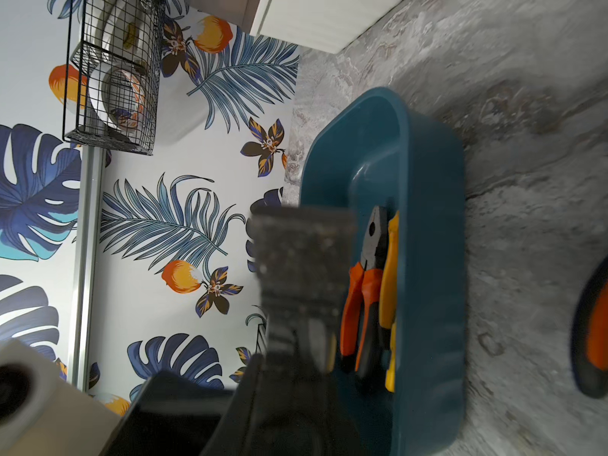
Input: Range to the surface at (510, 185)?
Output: It's roughly 159 mm from the lens.
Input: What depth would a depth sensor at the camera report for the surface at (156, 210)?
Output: The depth is 546 mm.
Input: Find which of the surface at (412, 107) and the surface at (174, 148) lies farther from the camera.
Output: The surface at (174, 148), by depth.
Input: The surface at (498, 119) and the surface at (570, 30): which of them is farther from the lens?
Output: The surface at (498, 119), it's more distant.
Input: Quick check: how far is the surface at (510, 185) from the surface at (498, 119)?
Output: approx 42 mm
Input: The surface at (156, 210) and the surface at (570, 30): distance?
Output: Somewhere around 621 mm.
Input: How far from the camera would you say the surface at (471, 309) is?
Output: Approximately 175 mm.
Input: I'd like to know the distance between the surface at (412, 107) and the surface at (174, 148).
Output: That's roughly 497 mm.
